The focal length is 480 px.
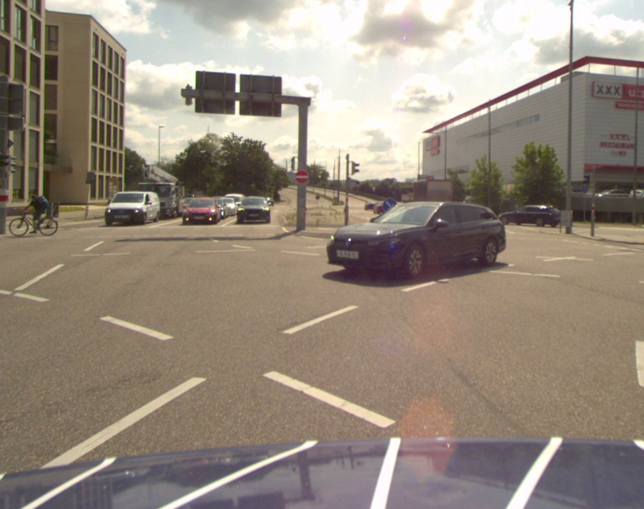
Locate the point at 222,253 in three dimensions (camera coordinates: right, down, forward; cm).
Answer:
(-265, -9, 1417)

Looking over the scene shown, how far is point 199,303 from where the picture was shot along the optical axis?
25.7 feet

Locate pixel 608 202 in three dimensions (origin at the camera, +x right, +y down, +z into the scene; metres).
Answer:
(26.20, -4.63, 39.58)

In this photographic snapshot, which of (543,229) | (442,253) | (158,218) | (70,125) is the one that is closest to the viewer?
(442,253)

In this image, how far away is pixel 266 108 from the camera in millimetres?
21142

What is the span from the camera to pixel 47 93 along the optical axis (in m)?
60.8

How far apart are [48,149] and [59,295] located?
5869 cm

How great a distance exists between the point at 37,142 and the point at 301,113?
1538 inches

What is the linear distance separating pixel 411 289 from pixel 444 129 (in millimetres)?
55802

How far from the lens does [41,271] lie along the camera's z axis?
11223 millimetres

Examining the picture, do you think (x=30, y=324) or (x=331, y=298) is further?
(x=331, y=298)

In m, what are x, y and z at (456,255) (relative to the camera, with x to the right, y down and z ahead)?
(2.93, 0.03, 9.90)

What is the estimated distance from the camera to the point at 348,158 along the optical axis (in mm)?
20921

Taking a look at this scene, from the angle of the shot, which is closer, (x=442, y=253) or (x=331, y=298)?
(x=331, y=298)

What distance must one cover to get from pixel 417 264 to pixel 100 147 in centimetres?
6532

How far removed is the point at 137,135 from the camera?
2713 inches

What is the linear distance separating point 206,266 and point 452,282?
571cm

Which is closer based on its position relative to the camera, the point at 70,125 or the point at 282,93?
the point at 282,93

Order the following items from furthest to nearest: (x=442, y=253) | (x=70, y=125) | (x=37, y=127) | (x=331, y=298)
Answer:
(x=70, y=125) → (x=37, y=127) → (x=442, y=253) → (x=331, y=298)

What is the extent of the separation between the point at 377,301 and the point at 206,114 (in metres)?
16.0

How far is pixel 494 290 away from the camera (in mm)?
8335

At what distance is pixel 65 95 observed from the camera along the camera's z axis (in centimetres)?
6084

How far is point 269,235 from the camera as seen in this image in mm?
20230
